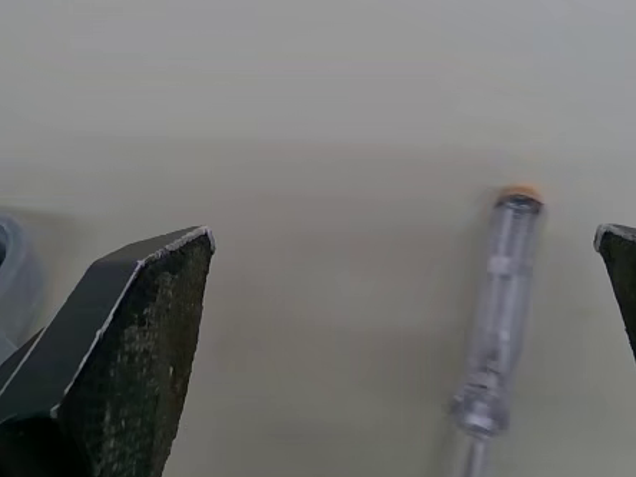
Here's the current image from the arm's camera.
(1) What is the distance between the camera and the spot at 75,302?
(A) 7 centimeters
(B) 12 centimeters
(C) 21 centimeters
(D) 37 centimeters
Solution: A
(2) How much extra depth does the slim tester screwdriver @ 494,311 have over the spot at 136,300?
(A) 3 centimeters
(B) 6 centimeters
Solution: B
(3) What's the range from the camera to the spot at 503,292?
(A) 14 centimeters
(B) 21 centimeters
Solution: A
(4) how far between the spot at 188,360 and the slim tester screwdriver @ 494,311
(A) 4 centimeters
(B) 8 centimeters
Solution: B
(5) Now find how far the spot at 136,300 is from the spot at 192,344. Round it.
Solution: 2 centimeters.
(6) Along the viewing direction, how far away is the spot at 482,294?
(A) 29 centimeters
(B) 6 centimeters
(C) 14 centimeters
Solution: C
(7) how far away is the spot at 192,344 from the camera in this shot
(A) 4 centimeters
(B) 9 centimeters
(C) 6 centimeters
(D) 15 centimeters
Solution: B
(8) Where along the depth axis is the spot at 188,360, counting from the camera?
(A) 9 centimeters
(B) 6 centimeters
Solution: A
